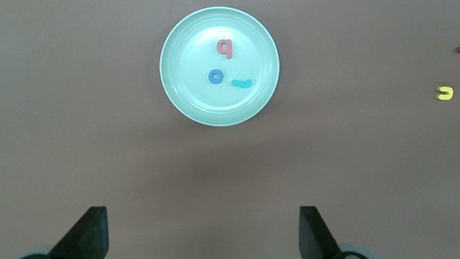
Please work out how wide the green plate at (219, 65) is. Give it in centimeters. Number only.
19.7
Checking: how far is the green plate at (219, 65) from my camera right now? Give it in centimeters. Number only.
55.8
